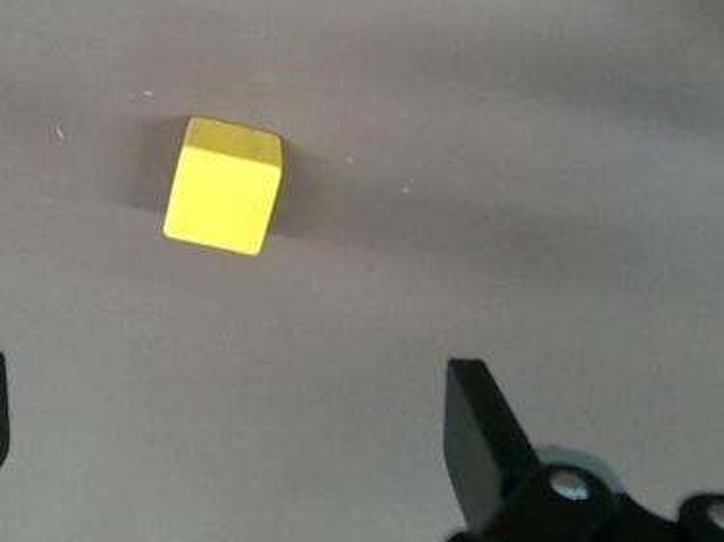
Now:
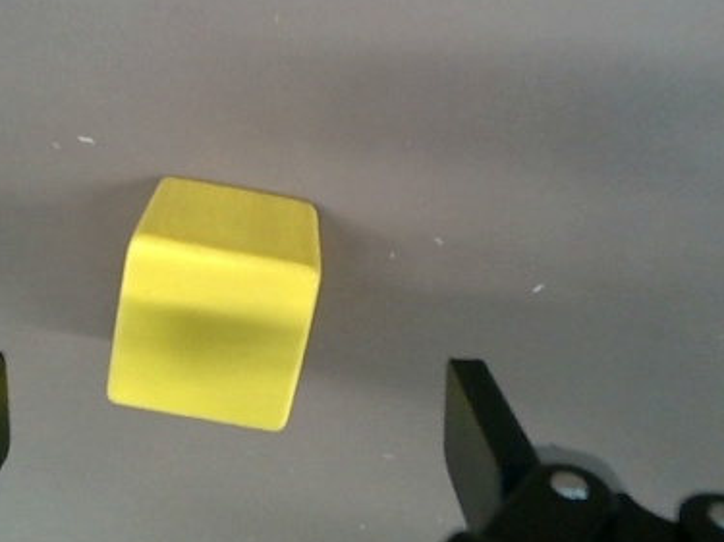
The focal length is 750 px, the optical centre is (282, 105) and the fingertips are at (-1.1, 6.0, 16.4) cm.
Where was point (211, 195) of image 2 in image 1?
[221, 128]
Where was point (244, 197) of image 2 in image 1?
[239, 130]
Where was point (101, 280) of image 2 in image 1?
[153, 176]
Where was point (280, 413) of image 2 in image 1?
[256, 244]
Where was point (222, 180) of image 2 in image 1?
[228, 119]
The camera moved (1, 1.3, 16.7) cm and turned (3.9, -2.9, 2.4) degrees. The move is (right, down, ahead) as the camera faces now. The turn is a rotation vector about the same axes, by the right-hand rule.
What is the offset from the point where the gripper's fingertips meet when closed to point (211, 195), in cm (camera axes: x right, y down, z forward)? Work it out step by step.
In image 1: (221, 128)
Lens distortion: small
With the camera's turn undone = (221, 128) rotated by (-3.9, 2.9, -2.4) degrees = (261, 181)
Disparity in x = 261 - 211 = 50 px
Pixels from centre = 261 - 282 = -21 px
Depth = (focal length · move right - pixels from centre · move ahead) / disparity = (750 · 1 - (-21) · 16.7) / 50 = (750 - (-350.7)) / 50 = 1100.7 / 50 = 22.0 cm
Right of the camera = (x - centre x) · depth / focal length = (211 - 282) · 22.0 / 750 = -2.1 cm
Down from the camera = (y - centre y) · depth / focal length = (195 - 105) · 22.0 / 750 = 2.6 cm
From the fingertips = (right, down, depth) - fingertips = (-2.1, 2.6, 22.0) - (-1.1, 6.0, 16.4) = (-1.0, -3.4, 5.6) cm
Between the fingers? no
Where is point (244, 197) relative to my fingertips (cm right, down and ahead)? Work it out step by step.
In image 1: (239, 130)
Lens distortion: small
With the camera's turn undone = (239, 130) rotated by (-3.9, 2.9, -2.4) degrees = (279, 182)
Disparity in x = 279 - 244 = 35 px
Pixels from centre = 279 - 282 = -3 px
Depth = (focal length · move right - pixels from centre · move ahead) / disparity = (750 · 1 - (-3) · 16.7) / 35 = (750 - (-50.1)) / 35 = 800.1 / 35 = 22.9 cm
Right of the camera = (x - centre x) · depth / focal length = (244 - 282) · 22.9 / 750 = -1.2 cm
Down from the camera = (y - centre y) · depth / focal length = (197 - 105) · 22.9 / 750 = 2.8 cm
From the fingertips = (right, down, depth) - fingertips = (-1.2, 2.8, 22.9) - (-1.1, 6.0, 16.4) = (-0.1, -3.2, 6.5) cm
Between the fingers? no
